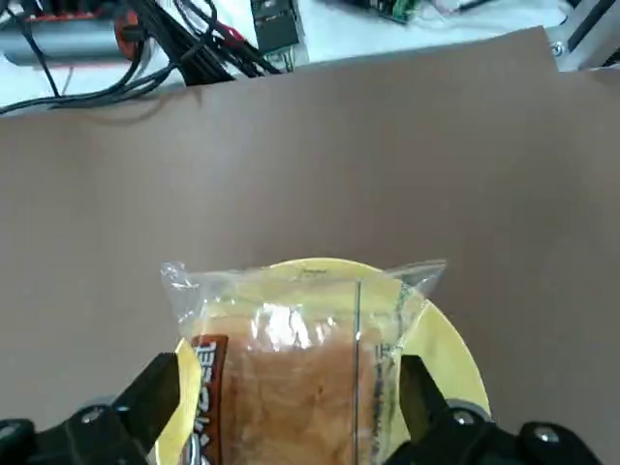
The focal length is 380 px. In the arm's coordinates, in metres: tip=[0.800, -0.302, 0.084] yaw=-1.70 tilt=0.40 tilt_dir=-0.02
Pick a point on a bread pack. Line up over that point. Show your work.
Bread pack: at (290, 378)
Going straight down, the gripper lands at: (291, 359)
Gap right in the image ~ 0.000 m
Gap up in the image ~ -0.007 m
Image right, in the arm's axes = (cos(yaw), sin(yaw)) = (cos(-1.70), sin(-1.70)) = (-0.129, -0.992)
Image up, in the arm's axes = (-sin(yaw), cos(yaw)) = (0.992, -0.129)
Move = gap right * image right + gap up * image up = 0.000 * (-0.129, -0.992) + (-0.007) * (0.992, -0.129) = (-0.007, 0.001) m
Goal = tip + move = (0.800, -0.302) + (-0.007, 0.001) = (0.793, -0.301) m
Distance to move = sqrt((-0.007)**2 + 0.001**2) = 0.007 m
Already lined up (within 0.02 m)? 0.007 < 0.02, so yes
